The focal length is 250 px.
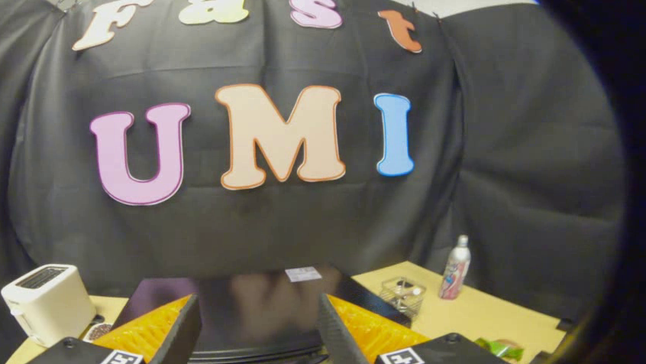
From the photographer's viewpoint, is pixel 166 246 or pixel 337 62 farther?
pixel 337 62

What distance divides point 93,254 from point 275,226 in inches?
21.91

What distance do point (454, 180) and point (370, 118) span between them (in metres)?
0.493

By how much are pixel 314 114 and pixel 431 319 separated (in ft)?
2.214

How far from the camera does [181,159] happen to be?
0.556 metres

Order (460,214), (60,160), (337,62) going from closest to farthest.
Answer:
(60,160) → (337,62) → (460,214)

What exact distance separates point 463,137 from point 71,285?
135.1 cm

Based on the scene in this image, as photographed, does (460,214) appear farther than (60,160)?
Yes

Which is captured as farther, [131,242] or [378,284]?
[378,284]

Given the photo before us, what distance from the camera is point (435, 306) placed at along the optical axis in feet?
1.689

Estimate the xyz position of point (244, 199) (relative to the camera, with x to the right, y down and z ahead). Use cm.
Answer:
(-20.3, 5.1, 62.7)

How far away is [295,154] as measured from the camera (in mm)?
669

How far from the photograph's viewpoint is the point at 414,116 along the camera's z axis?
84.2 cm

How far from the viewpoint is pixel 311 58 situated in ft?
2.227

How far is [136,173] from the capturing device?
51.2 centimetres

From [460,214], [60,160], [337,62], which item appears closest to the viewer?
[60,160]

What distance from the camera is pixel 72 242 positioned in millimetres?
425

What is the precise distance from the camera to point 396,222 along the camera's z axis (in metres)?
0.835

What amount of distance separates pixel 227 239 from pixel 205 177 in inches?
7.86

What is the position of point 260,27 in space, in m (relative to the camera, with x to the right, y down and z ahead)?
(-0.153, -0.551, 0.616)

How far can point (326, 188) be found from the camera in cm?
71.8

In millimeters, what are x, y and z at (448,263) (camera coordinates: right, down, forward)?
(345, 229, 569)

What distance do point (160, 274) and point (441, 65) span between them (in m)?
1.369
